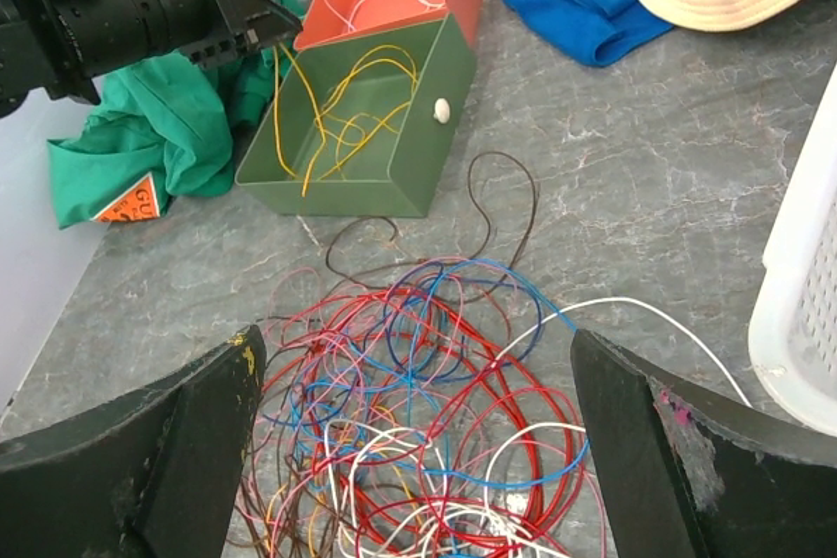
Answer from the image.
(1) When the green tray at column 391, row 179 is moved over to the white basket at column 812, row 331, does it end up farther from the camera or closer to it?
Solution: Closer
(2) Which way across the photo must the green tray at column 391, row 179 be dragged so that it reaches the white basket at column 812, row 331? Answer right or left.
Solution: Right
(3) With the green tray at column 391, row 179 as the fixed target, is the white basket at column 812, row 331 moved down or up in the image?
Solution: Up
